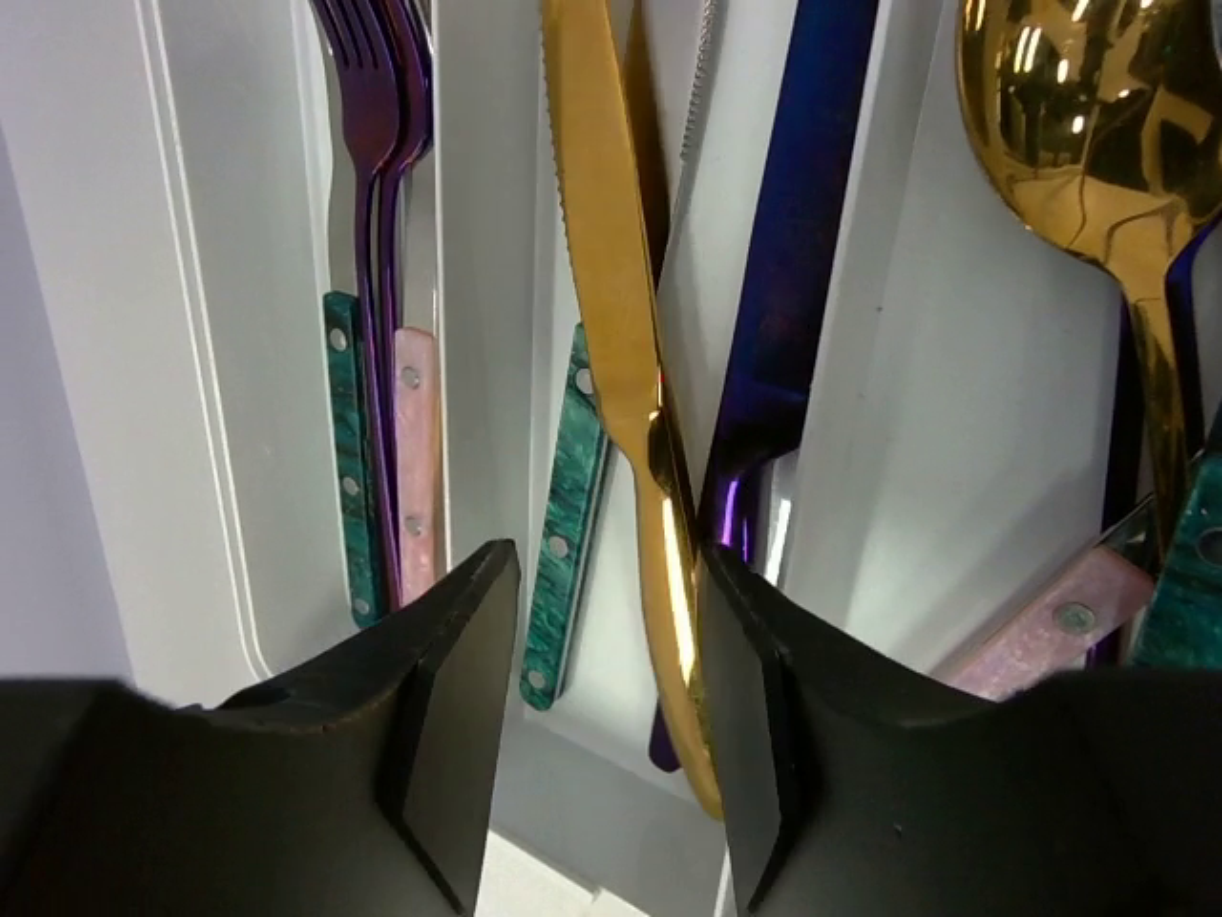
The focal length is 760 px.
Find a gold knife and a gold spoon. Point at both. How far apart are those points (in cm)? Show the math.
Gold knife: at (592, 134), depth ~ 14.6 cm
Gold spoon: at (1089, 96), depth ~ 9.1 cm
Offset across the image ~ 6.4 cm
Depth offset = 14.6 - 9.1 = 5.5 cm
Distance = sqrt(offset across the image**2 + depth offset**2) = sqrt(6.4**2 + 5.5**2) = 8.4 cm
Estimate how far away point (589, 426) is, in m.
0.175
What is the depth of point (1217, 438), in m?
0.105
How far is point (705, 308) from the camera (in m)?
0.158
